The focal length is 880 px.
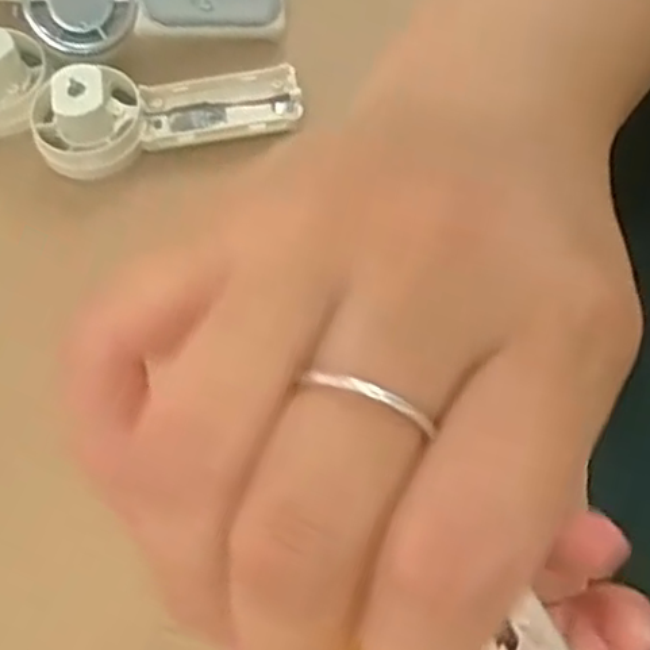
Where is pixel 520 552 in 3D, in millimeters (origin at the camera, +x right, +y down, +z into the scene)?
(23, 27, 105)

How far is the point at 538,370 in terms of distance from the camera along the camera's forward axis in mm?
114

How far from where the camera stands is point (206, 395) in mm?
111

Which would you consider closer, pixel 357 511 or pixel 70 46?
pixel 357 511

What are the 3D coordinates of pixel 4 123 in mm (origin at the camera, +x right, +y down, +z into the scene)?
(-115, -72, 308)

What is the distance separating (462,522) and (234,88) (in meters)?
0.239

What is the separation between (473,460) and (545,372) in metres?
0.015

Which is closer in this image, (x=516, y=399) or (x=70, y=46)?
(x=516, y=399)

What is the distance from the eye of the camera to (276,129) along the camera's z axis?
30.7 centimetres

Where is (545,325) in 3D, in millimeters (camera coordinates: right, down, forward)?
(29, 0, 116)

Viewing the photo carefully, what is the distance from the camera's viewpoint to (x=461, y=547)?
0.105m

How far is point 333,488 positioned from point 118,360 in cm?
3.9

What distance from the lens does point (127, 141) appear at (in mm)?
301

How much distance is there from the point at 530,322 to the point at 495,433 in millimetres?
16

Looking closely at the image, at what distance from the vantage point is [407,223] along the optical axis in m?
0.120

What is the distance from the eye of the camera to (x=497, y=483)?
0.352ft

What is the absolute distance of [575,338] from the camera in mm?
116

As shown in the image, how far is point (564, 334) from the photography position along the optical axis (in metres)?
0.116
